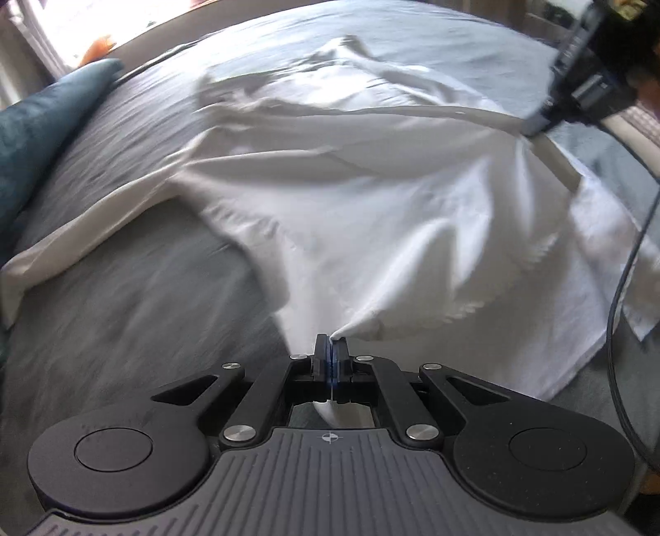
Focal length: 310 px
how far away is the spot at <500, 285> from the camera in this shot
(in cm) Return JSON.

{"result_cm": 21.8}

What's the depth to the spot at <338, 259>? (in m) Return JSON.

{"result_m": 0.228}

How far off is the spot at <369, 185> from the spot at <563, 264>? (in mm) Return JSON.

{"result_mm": 192}

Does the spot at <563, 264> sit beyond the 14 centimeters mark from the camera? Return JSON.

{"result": true}

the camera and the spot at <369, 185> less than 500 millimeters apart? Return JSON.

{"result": true}

